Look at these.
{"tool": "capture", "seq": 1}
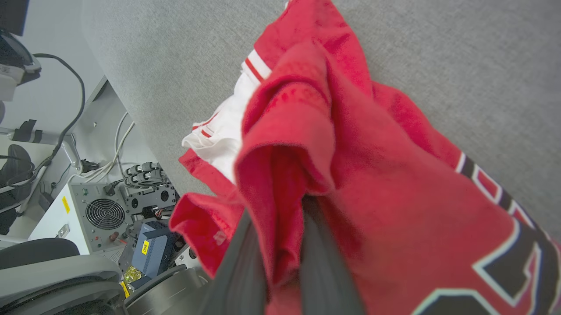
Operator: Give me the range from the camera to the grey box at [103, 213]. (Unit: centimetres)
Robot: 70.8
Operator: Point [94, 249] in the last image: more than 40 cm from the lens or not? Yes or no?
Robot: Yes.
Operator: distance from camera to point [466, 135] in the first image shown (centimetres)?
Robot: 12.4
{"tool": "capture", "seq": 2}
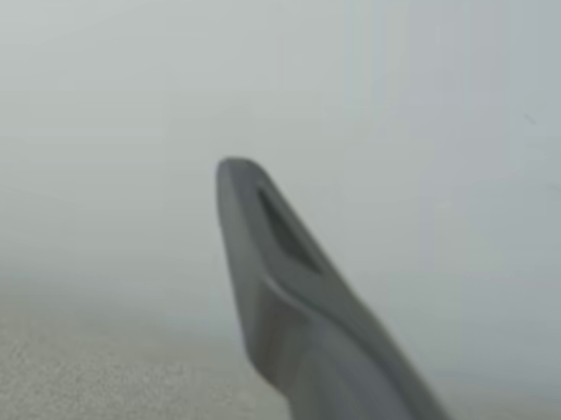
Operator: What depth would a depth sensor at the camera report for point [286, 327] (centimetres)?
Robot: 8.7
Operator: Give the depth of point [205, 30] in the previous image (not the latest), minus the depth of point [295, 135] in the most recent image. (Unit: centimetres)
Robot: -34.2
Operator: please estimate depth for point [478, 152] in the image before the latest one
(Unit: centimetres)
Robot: 12.1
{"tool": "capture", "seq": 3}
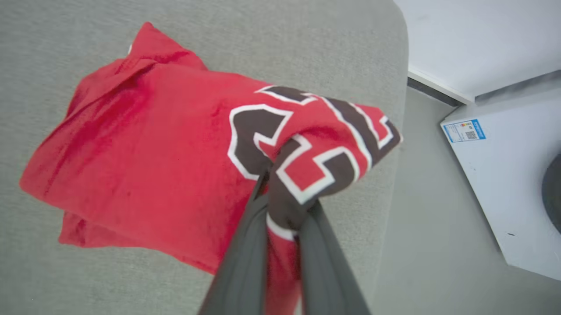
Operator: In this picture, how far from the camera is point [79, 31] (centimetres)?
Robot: 17.5
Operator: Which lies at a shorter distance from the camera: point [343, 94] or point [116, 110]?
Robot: point [116, 110]
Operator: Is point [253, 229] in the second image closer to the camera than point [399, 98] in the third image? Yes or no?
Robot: Yes.
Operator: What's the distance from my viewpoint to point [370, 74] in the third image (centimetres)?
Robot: 26.5
